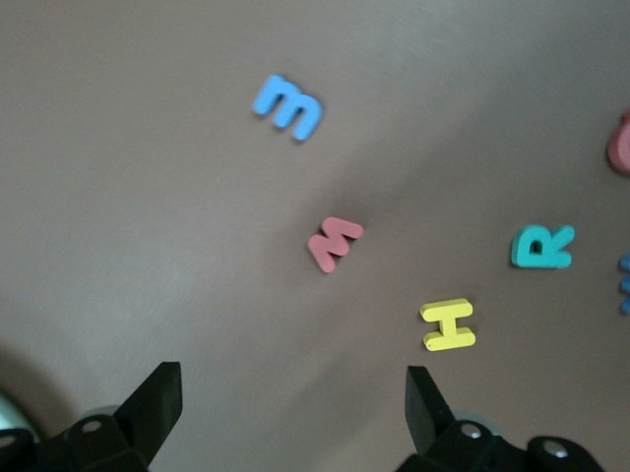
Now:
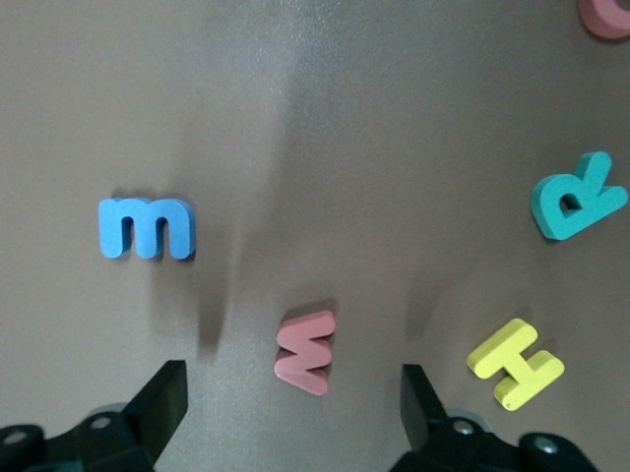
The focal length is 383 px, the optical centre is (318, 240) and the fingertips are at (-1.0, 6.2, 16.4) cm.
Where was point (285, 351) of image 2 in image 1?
[322, 232]
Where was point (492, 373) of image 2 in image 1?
[431, 320]
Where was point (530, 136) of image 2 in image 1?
[539, 196]
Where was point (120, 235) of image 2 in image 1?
[269, 102]
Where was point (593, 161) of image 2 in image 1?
[564, 230]
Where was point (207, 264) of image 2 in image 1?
[308, 152]
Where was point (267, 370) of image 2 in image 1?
[302, 238]
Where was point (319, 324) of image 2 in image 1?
[353, 228]
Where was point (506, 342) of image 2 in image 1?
[450, 307]
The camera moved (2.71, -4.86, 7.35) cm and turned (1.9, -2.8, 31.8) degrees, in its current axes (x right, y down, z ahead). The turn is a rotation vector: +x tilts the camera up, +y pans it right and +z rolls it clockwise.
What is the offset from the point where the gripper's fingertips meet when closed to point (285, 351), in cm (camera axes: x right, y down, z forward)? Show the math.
Same point in image 1: (322, 232)
Lens distortion: small
Corrected for the turn = (322, 232) rotated by (-1.9, 2.8, -31.8) degrees = (338, 238)
Parallax in y = 238 - 351 = -113 px
Pixels from centre = 238 - 240 = -2 px
Depth = (focal length * move down - pixels from centre * move ahead) / parallax = (383 * (-4.86) - (-2) * 7.35) / (-113) = (-1861.38 - (-14.7)) / (-113) = -1846.68 / (-113) = 16.3 cm
Right of the camera = (x - centre x) * depth / focal length = (285 - 318) * 16.3 / 383 = -1.4 cm
Down from the camera = (y - centre y) * depth / focal length = (351 - 240) * 16.3 / 383 = 4.7 cm
From the fingertips = (right, down, depth) - fingertips = (-1.4, 4.7, 16.3) - (-1.0, 6.2, 16.4) = (-0.4, -1.5, -0.1) cm
Would the fingertips close on that exact spot? maybe
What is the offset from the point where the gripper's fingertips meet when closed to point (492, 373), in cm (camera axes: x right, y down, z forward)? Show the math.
Same point in image 1: (431, 320)
Lens distortion: small
Corrected for the turn = (431, 320) rotated by (-1.9, 2.8, -31.8) degrees = (481, 256)
Parallax in y = 256 - 373 = -117 px
Pixels from centre = 256 - 240 = 16 px
Depth = (focal length * move down - pixels from centre * move ahead) / parallax = (383 * (-4.86) - 16 * 7.35) / (-117) = (-1861.38 - 117.6) / (-117) = -1978.98 / (-117) = 16.9 cm
Right of the camera = (x - centre x) * depth / focal length = (492 - 318) * 16.9 / 383 = 7.7 cm
Down from the camera = (y - centre y) * depth / focal length = (373 - 240) * 16.9 / 383 = 5.9 cm
From the fingertips = (right, down, depth) - fingertips = (7.7, 5.9, 16.9) - (-1.0, 6.2, 16.4) = (8.7, -0.3, 0.5) cm
Would the fingertips close on that exact spot? no
